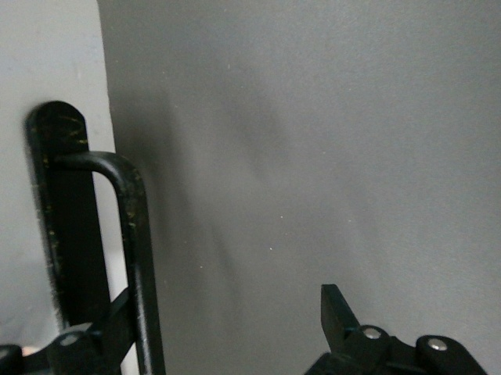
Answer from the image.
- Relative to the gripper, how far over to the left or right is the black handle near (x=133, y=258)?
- left by 4.0 centimetres
